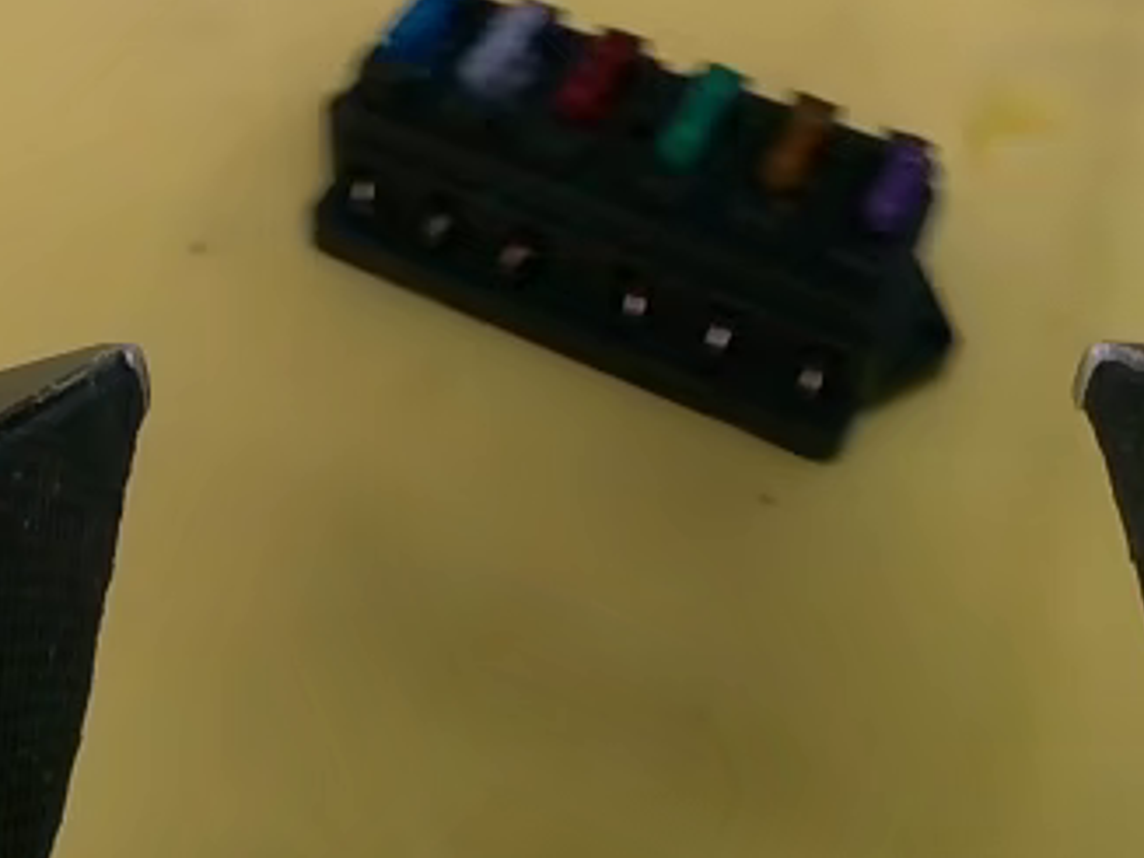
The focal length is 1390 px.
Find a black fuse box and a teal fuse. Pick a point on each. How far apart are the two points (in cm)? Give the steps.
Black fuse box: pixel (683, 232), depth ≈ 21.1 cm
Teal fuse: pixel (715, 85), depth ≈ 21.9 cm
Difference in the image plane ≈ 2.4 cm
Depth difference = 21.9 - 21.1 = 0.8 cm
Distance = √(difference in the image plane² + depth difference²) = √(2.4² + 0.8²) = 2.5 cm
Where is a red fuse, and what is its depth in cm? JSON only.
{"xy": [592, 85], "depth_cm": 22.0}
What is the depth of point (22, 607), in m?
0.077
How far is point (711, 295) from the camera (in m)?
0.216
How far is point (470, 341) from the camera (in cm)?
22.7
